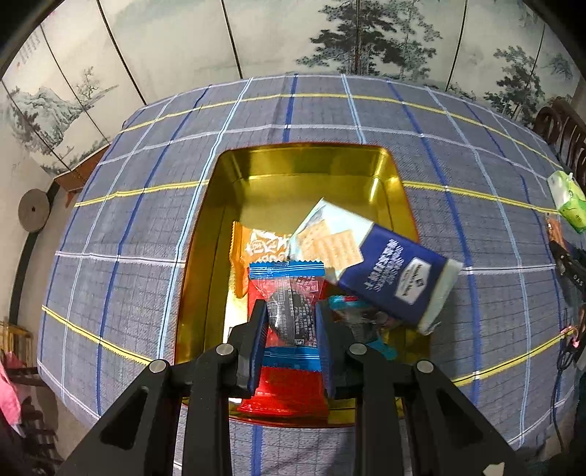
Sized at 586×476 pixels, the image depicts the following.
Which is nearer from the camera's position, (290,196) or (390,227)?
(390,227)

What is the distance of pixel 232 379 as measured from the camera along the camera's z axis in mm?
66

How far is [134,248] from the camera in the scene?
231 mm

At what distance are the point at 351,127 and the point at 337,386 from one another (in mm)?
323

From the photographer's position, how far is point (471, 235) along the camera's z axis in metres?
0.199

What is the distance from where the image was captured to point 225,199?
229 mm

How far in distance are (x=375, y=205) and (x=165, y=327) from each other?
25.0 cm

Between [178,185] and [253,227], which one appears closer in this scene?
[253,227]

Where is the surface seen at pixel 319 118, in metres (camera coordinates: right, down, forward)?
(0.042, -0.199, 0.302)

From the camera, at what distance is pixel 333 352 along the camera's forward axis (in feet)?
0.250

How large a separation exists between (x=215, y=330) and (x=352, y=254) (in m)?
0.133

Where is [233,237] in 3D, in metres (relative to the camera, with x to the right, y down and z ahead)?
(-0.049, -0.009, 0.184)

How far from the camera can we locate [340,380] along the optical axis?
6.5 cm

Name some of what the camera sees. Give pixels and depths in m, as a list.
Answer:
- blue-ended candy packet (288, 308): 0.122 m
- gold tin (300, 161): 0.228 m

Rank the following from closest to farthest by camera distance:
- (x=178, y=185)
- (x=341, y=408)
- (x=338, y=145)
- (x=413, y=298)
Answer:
(x=413, y=298)
(x=341, y=408)
(x=338, y=145)
(x=178, y=185)

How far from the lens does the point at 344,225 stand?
158mm

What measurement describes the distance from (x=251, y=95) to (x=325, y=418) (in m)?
0.485

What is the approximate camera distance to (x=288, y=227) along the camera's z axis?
0.731 feet
